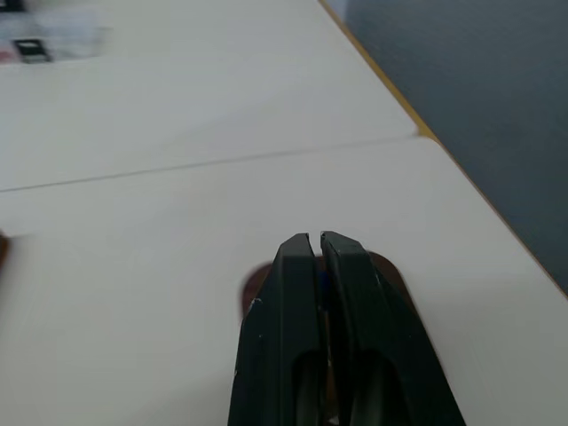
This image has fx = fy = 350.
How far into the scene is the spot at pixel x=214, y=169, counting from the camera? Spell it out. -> Twenty-six centimetres.
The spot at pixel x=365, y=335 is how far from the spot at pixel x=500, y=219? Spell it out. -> Twenty-three centimetres.
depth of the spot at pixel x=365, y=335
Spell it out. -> Six centimetres.
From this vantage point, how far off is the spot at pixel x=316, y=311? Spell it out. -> Six centimetres.
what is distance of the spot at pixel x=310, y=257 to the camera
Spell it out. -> Seven centimetres.
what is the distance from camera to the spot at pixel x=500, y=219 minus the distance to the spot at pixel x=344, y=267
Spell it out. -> Seventeen centimetres.
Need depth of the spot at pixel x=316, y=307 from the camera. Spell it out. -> Six centimetres.
